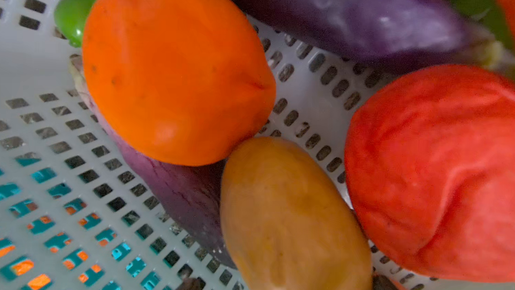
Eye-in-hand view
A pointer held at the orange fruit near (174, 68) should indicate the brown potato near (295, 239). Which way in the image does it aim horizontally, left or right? right
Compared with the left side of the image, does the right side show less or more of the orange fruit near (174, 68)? less
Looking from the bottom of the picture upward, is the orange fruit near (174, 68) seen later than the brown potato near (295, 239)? yes
